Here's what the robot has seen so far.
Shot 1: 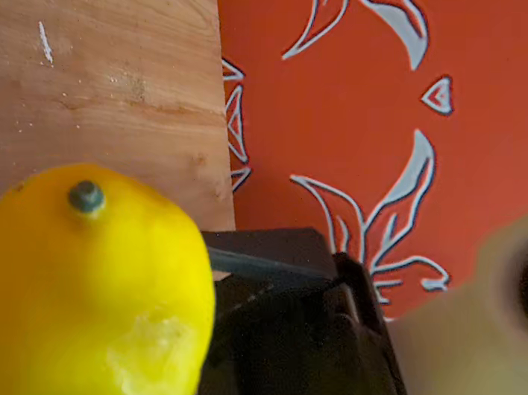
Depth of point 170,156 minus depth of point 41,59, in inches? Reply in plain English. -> Approximately 7.9 inches.
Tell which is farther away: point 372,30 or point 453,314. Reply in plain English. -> Point 372,30 is deeper.
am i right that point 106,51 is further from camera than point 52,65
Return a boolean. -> True
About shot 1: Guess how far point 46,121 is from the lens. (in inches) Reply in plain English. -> 13.7 inches or so.
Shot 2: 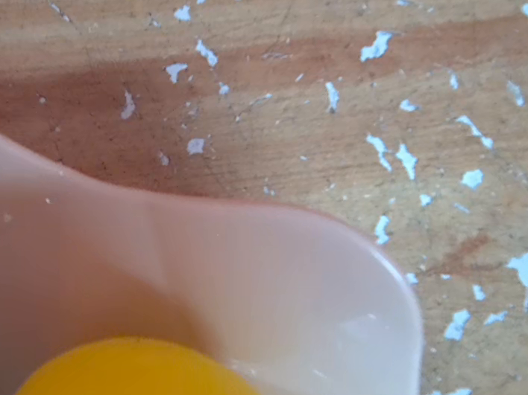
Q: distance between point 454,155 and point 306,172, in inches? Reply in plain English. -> Just about 1.9 inches.
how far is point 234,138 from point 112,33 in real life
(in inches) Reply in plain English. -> I'd say 1.9 inches.
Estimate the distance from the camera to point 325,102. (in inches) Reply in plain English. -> 6.8 inches.
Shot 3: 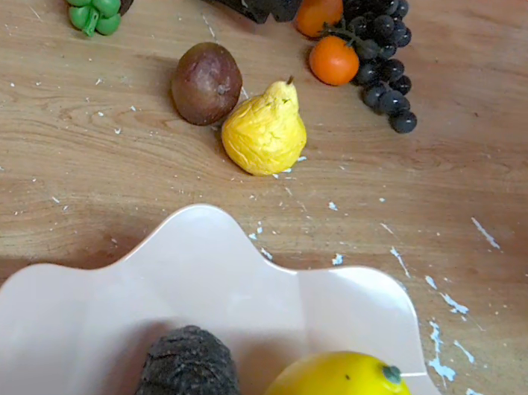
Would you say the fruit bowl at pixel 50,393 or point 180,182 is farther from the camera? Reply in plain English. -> Point 180,182 is the more distant one.
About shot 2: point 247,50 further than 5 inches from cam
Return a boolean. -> True
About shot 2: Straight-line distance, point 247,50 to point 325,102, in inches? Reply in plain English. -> Close to 1.2 inches.
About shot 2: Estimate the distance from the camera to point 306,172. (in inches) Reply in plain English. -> Around 6.7 inches.
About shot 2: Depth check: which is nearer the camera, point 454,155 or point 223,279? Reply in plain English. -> It looks like point 223,279 is nearer.
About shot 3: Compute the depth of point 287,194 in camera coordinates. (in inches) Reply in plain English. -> It's roughly 15.0 inches from the lens.
